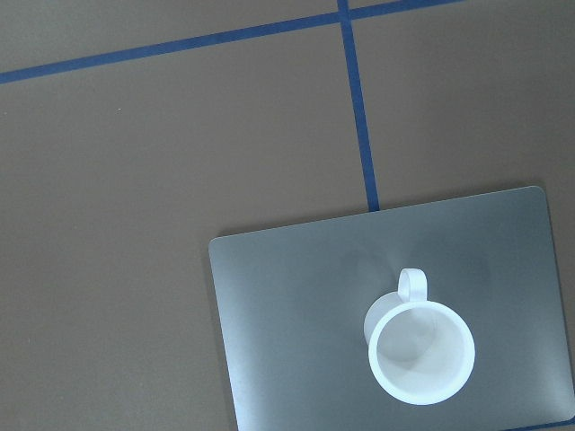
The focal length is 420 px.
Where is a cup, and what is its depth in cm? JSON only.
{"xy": [420, 341], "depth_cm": 37.3}
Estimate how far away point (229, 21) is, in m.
0.389
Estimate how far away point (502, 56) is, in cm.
37.9
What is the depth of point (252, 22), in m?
0.388
